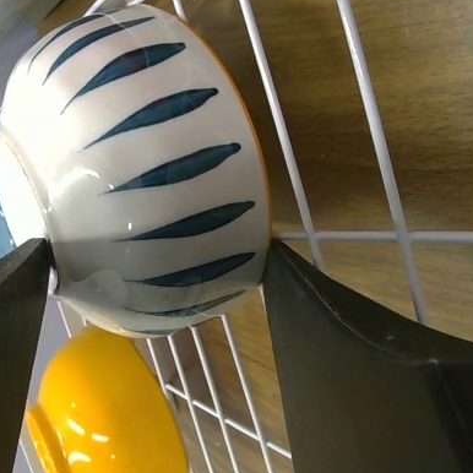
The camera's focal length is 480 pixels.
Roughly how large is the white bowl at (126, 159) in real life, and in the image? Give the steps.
Real size ≈ 9.4 cm
Edges: (73, 21), (184, 326)
Size in the image = √((184 - 73)² + (326 - 21)²) = 325 px
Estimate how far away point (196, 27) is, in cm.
20.7
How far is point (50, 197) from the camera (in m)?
0.124
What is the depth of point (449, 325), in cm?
15.2
